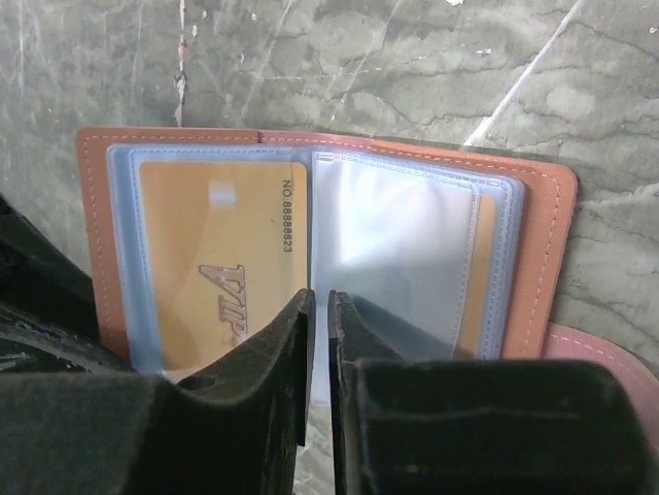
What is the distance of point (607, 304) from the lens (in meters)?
0.106

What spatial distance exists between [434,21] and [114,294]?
5.17 inches

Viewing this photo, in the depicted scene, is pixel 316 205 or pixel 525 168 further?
pixel 316 205

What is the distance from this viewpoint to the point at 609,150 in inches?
3.82

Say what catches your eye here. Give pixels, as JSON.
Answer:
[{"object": "clear sleeve", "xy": [400, 258]}]

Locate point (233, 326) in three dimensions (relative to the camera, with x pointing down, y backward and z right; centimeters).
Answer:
(2.7, -15.6, -3.3)

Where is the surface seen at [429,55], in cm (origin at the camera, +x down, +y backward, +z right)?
(-5.1, -11.8, 2.7)

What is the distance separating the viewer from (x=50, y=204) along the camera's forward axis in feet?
1.120

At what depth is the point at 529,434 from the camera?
3.0 cm

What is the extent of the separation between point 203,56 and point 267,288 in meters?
0.099

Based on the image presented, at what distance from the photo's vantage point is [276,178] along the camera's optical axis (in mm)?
138

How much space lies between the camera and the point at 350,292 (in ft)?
0.471

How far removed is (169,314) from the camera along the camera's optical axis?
15.6cm

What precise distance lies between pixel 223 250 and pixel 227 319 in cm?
2.5

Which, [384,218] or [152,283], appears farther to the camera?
[152,283]

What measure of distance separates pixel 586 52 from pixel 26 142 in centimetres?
38.0

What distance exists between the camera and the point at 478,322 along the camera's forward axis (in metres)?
0.119

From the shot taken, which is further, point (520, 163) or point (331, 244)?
point (331, 244)
